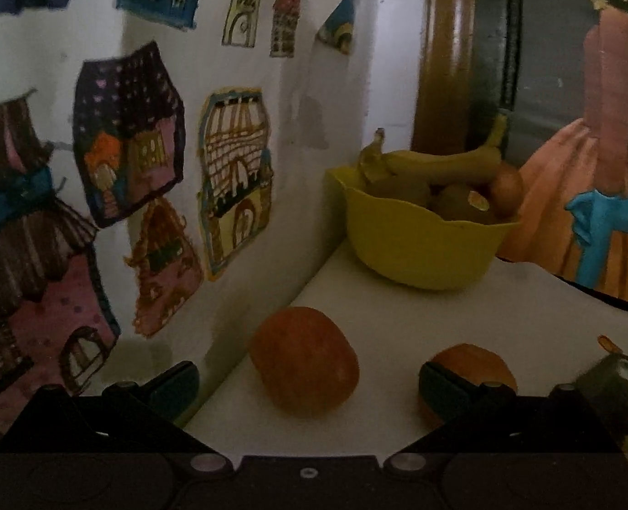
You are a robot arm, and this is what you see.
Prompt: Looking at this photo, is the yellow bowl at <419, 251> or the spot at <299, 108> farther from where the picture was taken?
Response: the yellow bowl at <419, 251>

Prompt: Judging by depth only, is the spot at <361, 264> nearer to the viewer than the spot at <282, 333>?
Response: no

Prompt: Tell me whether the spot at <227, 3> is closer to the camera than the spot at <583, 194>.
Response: yes

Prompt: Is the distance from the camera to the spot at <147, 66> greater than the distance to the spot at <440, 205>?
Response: no

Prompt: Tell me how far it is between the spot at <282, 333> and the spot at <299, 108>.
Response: ~6.9 inches

